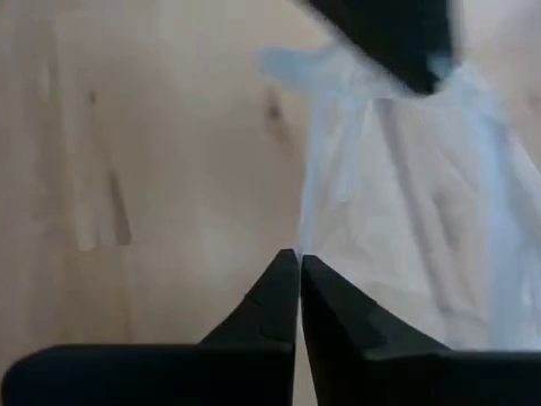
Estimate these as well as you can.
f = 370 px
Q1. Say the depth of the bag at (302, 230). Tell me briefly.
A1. Close to 14.8 centimeters.

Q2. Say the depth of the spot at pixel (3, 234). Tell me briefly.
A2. Close to 12.0 centimeters.

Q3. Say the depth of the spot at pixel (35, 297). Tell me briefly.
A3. Close to 11.8 centimeters.

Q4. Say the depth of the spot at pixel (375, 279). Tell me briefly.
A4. Close to 15.1 centimeters.

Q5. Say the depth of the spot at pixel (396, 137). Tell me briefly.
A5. Close to 17.2 centimeters.

